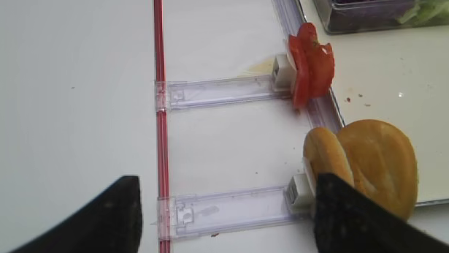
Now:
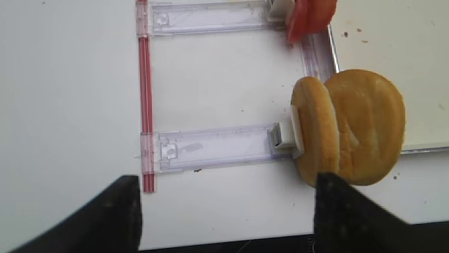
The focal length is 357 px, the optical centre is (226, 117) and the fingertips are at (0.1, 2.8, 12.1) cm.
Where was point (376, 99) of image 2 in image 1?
[384, 142]
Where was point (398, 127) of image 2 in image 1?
[410, 166]
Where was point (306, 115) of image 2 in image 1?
[319, 163]
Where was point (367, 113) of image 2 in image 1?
[378, 158]
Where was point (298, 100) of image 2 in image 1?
[309, 152]
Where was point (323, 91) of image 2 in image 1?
[331, 135]
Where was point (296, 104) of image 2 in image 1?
[308, 157]
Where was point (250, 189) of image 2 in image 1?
out of view
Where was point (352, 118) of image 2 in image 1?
[365, 166]
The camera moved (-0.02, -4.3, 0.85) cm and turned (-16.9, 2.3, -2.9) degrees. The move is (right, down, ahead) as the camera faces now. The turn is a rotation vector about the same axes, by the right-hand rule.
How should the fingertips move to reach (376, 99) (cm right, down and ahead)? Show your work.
Match in image 1: (384, 142)
Lens distortion: small
With the camera's turn undone = (384, 142) rotated by (16.9, -2.3, 2.9) degrees = (371, 44)
Shift in y = 44 − 99 = -55 px
Pixels from centre = 44 − 117 = -73 px
Depth = (focal length × move down − pixels from centre × move ahead) ÷ shift = (357 × (-4.3) − (-73) × 0.85) ÷ (-55) = (-1535.1 − (-62.05)) ÷ (-55) = -1473.05 ÷ (-55) = 26.8 cm
Right of the camera = (x − centre x) × depth ÷ focal length = (376 − 226) × 26.8 ÷ 357 = 11.3 cm
Down from the camera = (y − centre y) × depth ÷ focal length = (99 − 117) × 26.8 ÷ 357 = -1.4 cm
From the fingertips = (right, down, depth) − fingertips = (11.3, -1.4, 26.8) − (0.1, 2.8, 12.1) = (11.2, -4.2, 14.7) cm
Is that point where the fingertips would close? no
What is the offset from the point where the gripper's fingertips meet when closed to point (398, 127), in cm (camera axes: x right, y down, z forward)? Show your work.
Match in image 1: (410, 166)
Lens distortion: small
With the camera's turn undone = (410, 166) rotated by (16.9, -2.3, 2.9) degrees = (392, 69)
Shift in y = 69 − 127 = -58 px
Pixels from centre = 69 − 117 = -48 px
Depth = (focal length × move down − pixels from centre × move ahead) ÷ shift = (357 × (-4.3) − (-48) × 0.85) ÷ (-58) = (-1535.1 − (-40.8)) ÷ (-58) = -1494.3 ÷ (-58) = 25.8 cm
Right of the camera = (x − centre x) × depth ÷ focal length = (398 − 226) × 25.8 ÷ 357 = 12.4 cm
Down from the camera = (y − centre y) × depth ÷ focal length = (127 − 117) × 25.8 ÷ 357 = 0.7 cm
From the fingertips = (right, down, depth) − fingertips = (12.4, 0.7, 25.8) − (0.1, 2.8, 12.1) = (12.3, -2.1, 13.7) cm
Is that point where the fingertips would close? no
